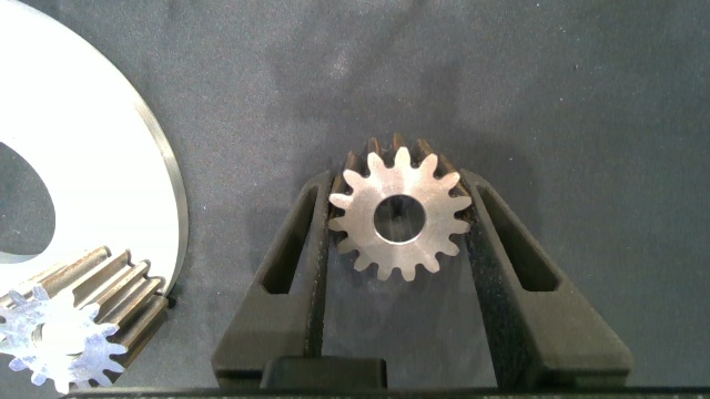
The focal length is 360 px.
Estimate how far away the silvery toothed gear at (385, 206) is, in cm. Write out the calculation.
True size ≈ 3.7 cm
Endpoints: (332, 204), (462, 210)
Apparent size = √((462 − 332)² + (210 − 204)²) = 130 px
Distance = focal length × true size / apparent size = 360 × 3.7 / 130 = 10.2 cm
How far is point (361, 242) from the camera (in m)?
0.11
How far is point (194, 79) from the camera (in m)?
0.12
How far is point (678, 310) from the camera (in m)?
0.14
